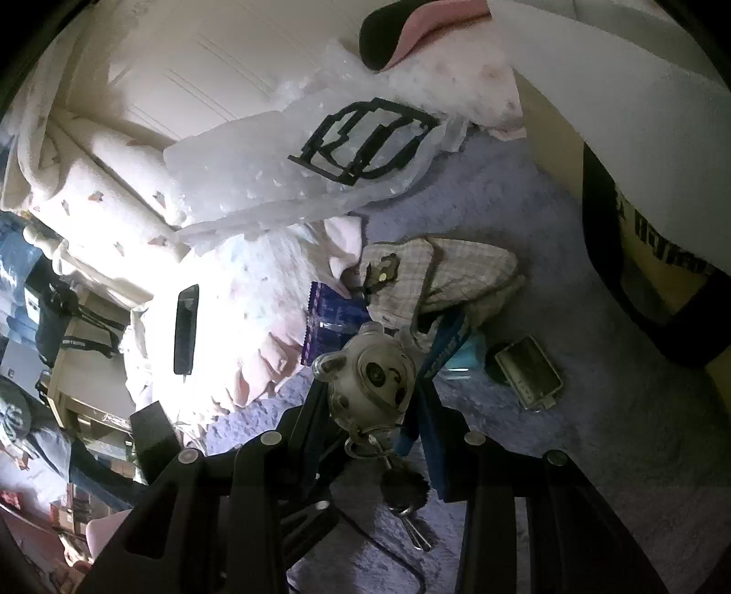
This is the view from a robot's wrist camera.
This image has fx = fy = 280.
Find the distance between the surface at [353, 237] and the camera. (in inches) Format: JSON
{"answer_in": 11.5}
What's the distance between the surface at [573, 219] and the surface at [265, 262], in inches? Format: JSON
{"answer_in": 11.9}
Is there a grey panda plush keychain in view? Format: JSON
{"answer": true}
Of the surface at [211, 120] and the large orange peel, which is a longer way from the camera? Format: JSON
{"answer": null}
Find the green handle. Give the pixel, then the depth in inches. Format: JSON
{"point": null, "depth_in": null}
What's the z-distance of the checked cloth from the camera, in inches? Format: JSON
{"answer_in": 6.9}
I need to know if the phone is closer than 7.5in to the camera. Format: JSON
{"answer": false}
